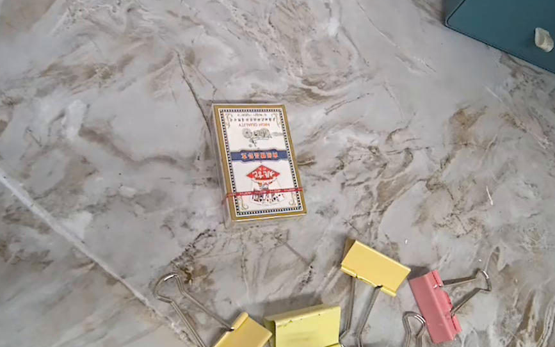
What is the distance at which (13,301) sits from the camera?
25.3 cm

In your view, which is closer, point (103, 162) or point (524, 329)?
point (103, 162)

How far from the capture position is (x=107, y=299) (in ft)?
0.886

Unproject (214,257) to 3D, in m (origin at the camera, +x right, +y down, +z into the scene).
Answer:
(-0.045, 0.058, 0.303)

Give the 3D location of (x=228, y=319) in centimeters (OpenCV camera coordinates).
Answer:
(-3.4, 9.6, 29.1)

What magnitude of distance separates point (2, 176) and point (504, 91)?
46.9 centimetres

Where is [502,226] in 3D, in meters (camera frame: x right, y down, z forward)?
(0.210, 0.049, 0.403)

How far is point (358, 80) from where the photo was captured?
41.0cm

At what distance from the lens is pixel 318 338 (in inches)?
11.53

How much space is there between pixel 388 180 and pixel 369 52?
4.86 inches

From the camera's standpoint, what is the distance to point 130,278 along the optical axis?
0.916 feet

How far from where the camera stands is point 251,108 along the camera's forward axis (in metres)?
0.338

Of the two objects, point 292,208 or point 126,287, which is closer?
point 126,287

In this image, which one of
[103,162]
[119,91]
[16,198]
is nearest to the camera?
[16,198]

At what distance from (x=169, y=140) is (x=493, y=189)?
30.4 cm

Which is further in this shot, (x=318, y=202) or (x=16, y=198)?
(x=318, y=202)

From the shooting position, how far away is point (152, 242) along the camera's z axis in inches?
11.52

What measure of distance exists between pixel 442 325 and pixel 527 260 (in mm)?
130

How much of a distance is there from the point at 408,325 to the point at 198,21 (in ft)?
0.951

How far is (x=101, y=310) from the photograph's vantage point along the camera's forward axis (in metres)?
0.266

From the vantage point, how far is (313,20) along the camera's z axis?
41.9cm

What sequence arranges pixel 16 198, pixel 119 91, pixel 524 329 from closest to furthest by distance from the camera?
pixel 16 198 → pixel 119 91 → pixel 524 329

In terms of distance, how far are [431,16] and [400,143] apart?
0.520 feet
